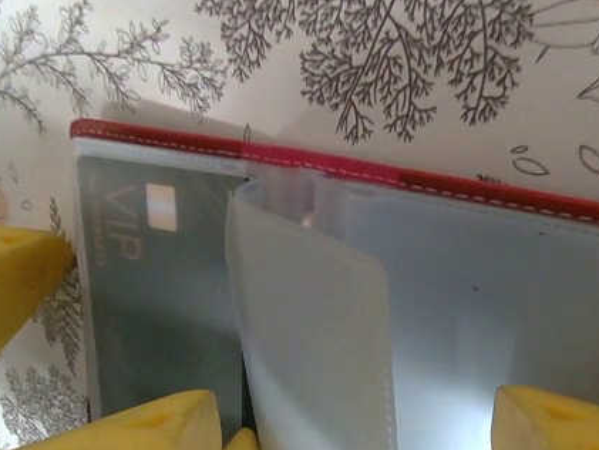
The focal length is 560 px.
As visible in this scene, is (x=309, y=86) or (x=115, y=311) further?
(x=115, y=311)

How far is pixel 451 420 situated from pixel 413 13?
0.08m

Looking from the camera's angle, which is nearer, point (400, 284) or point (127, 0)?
point (400, 284)

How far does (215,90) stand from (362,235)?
5.5 cm

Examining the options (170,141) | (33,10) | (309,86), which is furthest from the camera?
(33,10)

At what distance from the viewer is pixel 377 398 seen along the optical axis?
0.10m

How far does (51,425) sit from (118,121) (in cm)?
12.5

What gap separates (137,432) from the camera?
0.08m

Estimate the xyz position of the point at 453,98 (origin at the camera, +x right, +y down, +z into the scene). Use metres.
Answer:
(0.028, -0.023, 0.100)

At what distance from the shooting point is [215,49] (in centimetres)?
13.2

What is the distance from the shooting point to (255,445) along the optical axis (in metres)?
0.13

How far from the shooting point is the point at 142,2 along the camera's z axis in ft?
0.47

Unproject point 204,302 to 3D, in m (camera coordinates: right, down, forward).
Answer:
(-0.022, 0.018, 0.136)

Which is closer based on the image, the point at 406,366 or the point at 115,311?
the point at 406,366

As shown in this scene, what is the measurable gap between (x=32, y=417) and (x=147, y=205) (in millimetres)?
133

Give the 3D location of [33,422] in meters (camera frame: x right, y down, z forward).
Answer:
(-0.102, 0.075, 0.225)

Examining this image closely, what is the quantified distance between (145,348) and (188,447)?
0.08 m

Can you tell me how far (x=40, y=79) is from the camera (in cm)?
17.8

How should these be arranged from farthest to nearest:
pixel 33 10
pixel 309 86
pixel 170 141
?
pixel 33 10 → pixel 170 141 → pixel 309 86

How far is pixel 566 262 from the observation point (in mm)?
87

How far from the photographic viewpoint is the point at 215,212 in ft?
0.42

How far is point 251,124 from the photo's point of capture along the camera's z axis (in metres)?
0.13

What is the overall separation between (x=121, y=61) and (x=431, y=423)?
0.12m
